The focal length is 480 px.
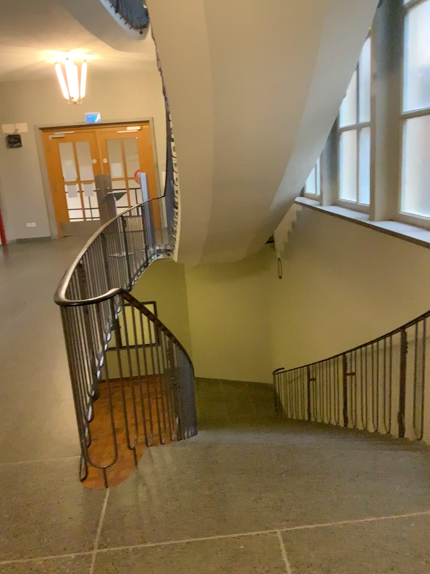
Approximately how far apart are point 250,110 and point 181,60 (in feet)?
2.52

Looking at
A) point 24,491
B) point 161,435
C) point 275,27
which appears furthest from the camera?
point 275,27

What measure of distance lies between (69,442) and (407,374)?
2.53m

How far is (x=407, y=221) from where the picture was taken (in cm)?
415

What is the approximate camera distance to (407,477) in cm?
211

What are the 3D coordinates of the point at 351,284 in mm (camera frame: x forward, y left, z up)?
(4742, -1373, -41)

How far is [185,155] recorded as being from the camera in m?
4.53

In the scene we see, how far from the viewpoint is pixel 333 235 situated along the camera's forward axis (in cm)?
496

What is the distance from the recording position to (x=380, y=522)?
1.88 meters

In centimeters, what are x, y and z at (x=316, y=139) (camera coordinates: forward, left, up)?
(468, -100, 139)

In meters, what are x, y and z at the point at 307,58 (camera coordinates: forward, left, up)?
(3.47, -0.68, 1.62)

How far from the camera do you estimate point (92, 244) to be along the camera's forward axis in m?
3.87

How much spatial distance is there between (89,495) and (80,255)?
1.96 m

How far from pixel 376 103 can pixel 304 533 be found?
3.63 metres

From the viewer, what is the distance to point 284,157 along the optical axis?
4789 mm

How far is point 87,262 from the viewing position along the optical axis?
373 centimetres

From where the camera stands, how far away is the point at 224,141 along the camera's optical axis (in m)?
4.39

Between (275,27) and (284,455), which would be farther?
(275,27)

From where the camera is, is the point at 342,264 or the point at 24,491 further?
the point at 342,264

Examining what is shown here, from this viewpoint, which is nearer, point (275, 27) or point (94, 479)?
point (94, 479)

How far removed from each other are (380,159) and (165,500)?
3.44 m

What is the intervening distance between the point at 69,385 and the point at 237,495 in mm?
1432

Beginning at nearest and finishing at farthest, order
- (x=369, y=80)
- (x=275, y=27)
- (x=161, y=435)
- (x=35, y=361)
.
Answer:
(x=161, y=435) → (x=275, y=27) → (x=35, y=361) → (x=369, y=80)
